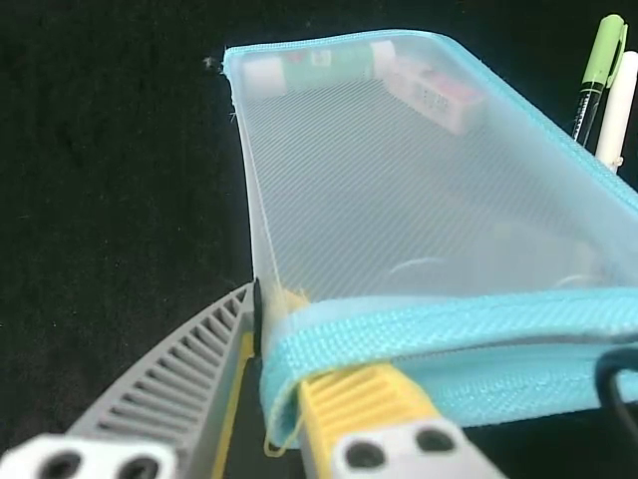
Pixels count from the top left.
Query: What depth would a depth sensor at the camera report for the surface at (379, 333)?
Result: It's 10.2 cm away.
Query: Find the distance between the surface at (358, 419) and the camera.
Result: Somewhere near 8.5 cm.
Query: When you look at this photo, can you tell me which of the two, the surface at (226, 374) or the surface at (20, 252), is positioned farther away from the camera that took it?
Result: Farther: the surface at (20, 252)
Query: Roughly how much farther back than the surface at (365, 392) is the surface at (268, 41)?
Result: It's 19.0 cm farther away.
Query: Depth estimate for the surface at (173, 240), please.
Result: I'd say 27.7 cm.
Query: How far is the surface at (20, 252) located from the surface at (226, 374)?
Result: Estimated: 24.0 cm.
Query: Length of the straight line joining the surface at (358, 419) and the surface at (173, 240)?
Result: ~21.5 cm
